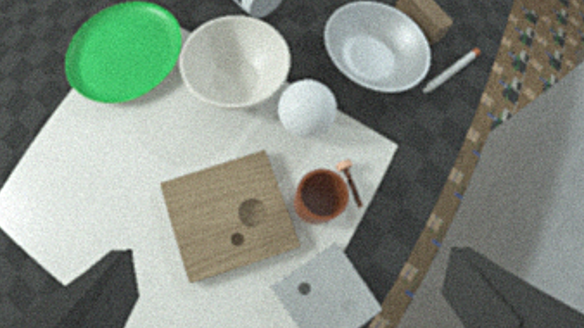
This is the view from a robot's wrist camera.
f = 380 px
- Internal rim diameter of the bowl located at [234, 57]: 12.3 cm
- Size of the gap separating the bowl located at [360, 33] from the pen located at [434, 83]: 2.6 cm
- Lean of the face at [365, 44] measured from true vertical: 89 deg
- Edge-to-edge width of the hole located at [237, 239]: 1.5 cm
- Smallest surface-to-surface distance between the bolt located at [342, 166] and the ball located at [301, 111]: 3.8 cm
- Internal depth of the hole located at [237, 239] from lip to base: 0.9 cm
